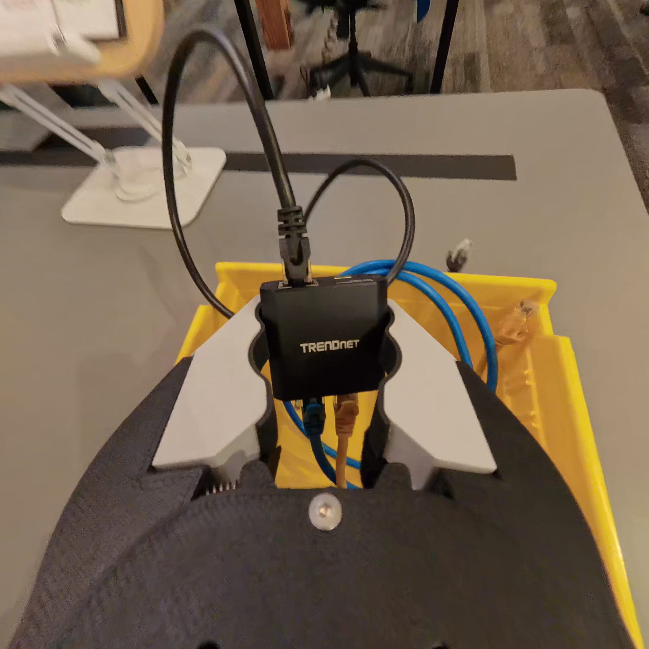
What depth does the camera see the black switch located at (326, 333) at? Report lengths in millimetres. ~112 millimetres
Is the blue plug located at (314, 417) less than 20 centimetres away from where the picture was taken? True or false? True
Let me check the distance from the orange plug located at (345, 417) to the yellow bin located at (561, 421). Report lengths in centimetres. ~10.8 centimetres
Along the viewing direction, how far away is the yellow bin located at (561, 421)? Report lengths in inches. ~5.3 inches
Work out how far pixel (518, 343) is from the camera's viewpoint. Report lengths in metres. ~0.172 metres
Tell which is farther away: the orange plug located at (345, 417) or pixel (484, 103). Pixel (484, 103)
